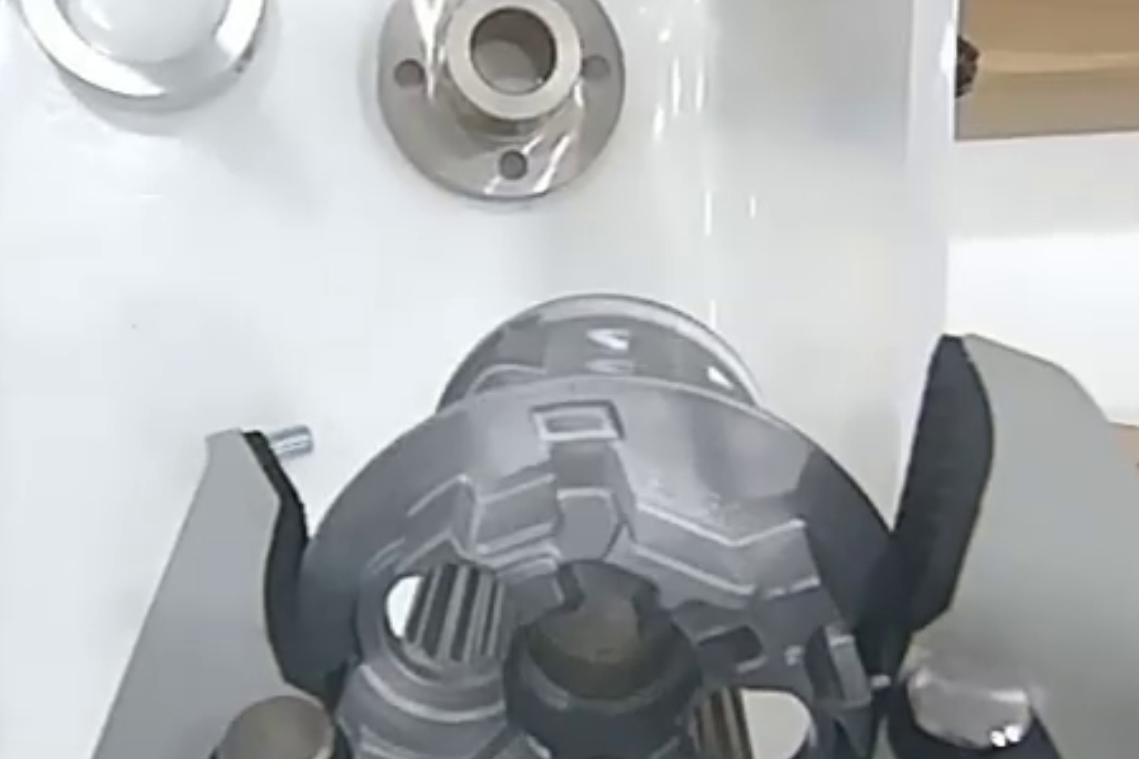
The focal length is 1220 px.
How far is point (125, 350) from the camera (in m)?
0.27
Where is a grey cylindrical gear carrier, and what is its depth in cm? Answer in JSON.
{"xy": [601, 669], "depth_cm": 11.6}
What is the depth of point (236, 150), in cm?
27.4
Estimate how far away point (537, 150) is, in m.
0.28
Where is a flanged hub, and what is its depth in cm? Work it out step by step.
Location: (507, 54)
Opposite edges: (375, 74), (623, 74)
Apparent size = 623 - 375 = 248 px
Actual size ≈ 5.7 cm
Depth = focal length · actual size / apparent size = 1220 · 5.7 / 248 = 28.0 cm
